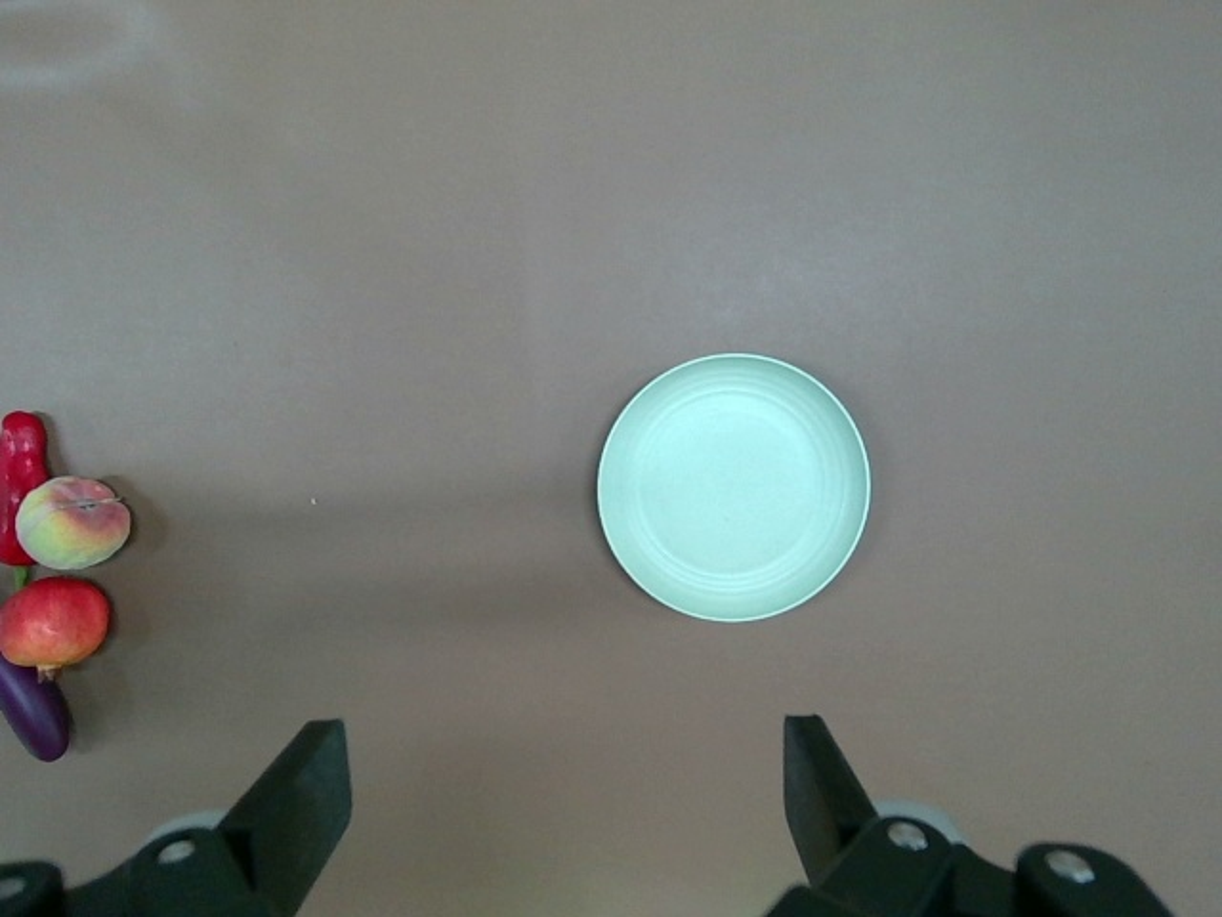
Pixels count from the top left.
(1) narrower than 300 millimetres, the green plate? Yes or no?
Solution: yes
